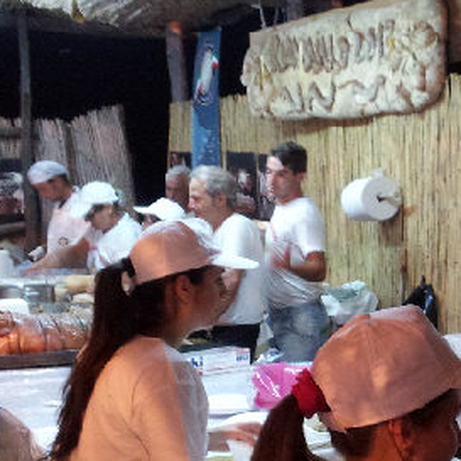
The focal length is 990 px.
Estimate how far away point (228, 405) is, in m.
4.043
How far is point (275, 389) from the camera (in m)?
4.012
